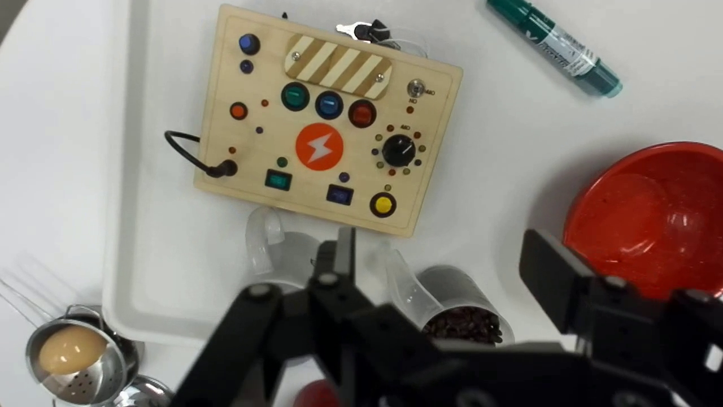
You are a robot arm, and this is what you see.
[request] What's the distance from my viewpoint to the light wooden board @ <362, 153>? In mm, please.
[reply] 344 mm
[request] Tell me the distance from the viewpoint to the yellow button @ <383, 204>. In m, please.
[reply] 0.354 m
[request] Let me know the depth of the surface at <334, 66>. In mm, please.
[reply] 322 mm
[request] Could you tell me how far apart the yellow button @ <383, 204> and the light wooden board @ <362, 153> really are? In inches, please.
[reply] 1.9 in
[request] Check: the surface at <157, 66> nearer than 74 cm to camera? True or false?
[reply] true
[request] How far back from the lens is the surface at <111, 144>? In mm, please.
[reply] 354 mm
